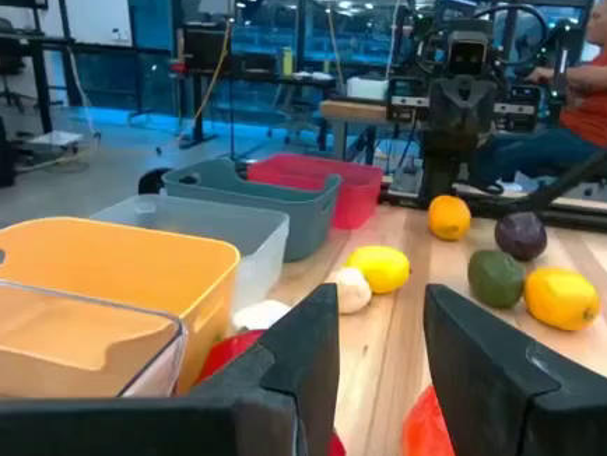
The breadth of the orange fruit at x=449, y=210 is about 5.7 centimeters.
Measured from the camera, the farther of the orange fruit at x=449, y=210 and the lemon at x=381, y=260 is the orange fruit.
